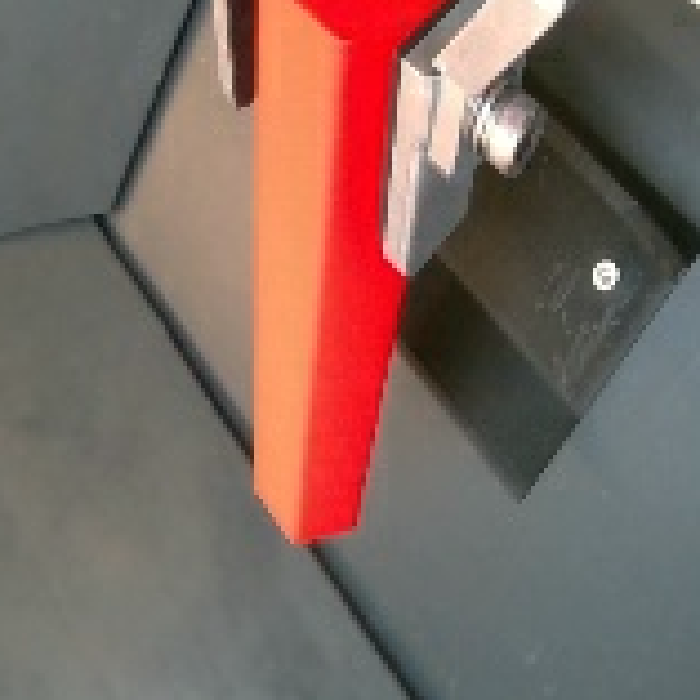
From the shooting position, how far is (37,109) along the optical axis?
16.18 inches

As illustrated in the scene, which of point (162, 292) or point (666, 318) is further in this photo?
point (162, 292)

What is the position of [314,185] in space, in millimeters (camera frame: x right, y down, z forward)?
(-7, -24, 132)

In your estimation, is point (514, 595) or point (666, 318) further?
point (514, 595)

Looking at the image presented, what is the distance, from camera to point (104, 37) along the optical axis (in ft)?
1.29

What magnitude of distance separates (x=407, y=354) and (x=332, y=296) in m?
0.17

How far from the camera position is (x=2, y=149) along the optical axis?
422 mm

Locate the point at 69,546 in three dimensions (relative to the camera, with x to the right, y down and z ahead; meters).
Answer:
(-0.162, 0.085, 0.397)

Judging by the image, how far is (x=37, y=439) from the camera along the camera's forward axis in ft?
1.36

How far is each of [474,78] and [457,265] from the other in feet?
0.77

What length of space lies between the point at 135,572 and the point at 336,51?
0.33 m

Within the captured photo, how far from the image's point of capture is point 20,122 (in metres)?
0.41

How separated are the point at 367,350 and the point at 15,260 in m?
0.36

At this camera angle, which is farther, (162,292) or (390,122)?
(162,292)

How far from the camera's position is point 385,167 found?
0.13m

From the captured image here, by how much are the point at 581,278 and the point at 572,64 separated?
70 millimetres

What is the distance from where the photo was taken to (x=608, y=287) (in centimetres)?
29.7

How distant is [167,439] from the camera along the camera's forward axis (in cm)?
41.6

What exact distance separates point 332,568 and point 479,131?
323 mm

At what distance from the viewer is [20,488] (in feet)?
1.33

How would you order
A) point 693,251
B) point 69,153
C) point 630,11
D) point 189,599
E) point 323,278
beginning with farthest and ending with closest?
point 69,153 > point 189,599 > point 630,11 > point 693,251 > point 323,278

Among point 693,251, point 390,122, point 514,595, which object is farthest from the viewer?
point 514,595

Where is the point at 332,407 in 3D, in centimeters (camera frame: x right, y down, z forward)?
(-0.5, 1.1, 18.2)
